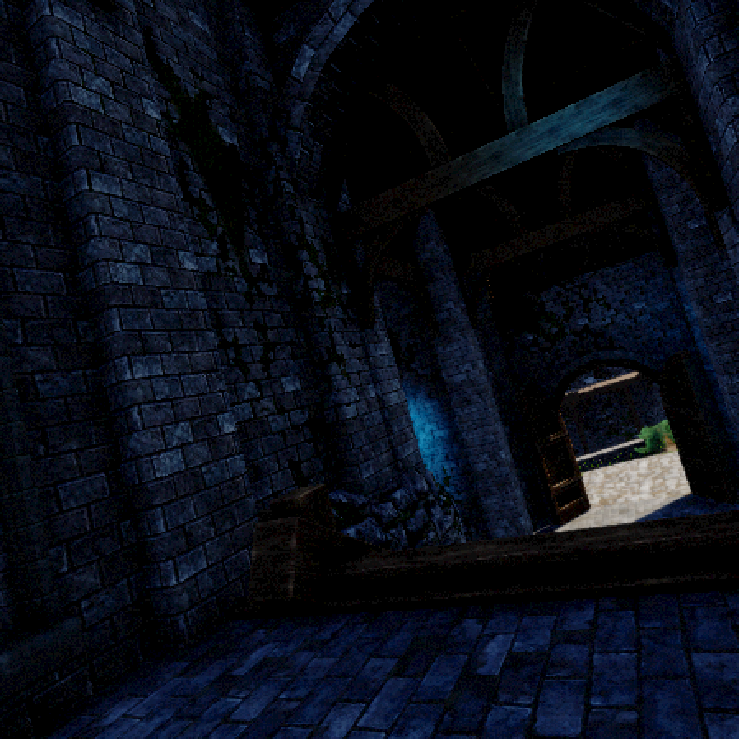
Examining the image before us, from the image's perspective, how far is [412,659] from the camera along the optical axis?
9.06 ft

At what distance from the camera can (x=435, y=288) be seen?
487 inches

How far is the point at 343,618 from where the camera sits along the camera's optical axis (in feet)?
11.5

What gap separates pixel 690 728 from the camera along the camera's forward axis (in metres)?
1.84

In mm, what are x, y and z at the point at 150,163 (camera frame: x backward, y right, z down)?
(-4522, -1939, -1829)

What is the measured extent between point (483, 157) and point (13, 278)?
5.28 m

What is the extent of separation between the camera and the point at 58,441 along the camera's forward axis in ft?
11.5

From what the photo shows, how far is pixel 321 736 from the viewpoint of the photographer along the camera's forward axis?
7.61 feet

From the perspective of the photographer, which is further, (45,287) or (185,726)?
(45,287)

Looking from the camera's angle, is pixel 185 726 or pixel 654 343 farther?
pixel 654 343

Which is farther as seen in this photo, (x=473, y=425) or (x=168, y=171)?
(x=473, y=425)

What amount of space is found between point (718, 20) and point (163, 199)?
16.7 ft

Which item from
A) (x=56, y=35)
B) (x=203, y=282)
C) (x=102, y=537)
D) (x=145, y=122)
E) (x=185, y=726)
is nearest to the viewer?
(x=185, y=726)

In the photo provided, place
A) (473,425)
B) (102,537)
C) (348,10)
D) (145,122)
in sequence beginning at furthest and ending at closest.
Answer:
(473,425), (348,10), (145,122), (102,537)

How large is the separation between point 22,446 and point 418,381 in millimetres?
10488

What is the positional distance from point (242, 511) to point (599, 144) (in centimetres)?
551

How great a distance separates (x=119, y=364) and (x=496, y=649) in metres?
3.05

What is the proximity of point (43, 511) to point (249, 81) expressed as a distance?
5.74 m

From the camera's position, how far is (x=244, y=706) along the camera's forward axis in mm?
2730

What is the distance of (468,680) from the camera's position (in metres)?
2.45

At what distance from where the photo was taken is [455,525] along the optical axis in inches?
300

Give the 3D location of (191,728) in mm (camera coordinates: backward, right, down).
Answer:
(-2658, -877, 1752)

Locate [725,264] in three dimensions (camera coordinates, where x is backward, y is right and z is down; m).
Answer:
(-9.90, 6.62, -1.99)
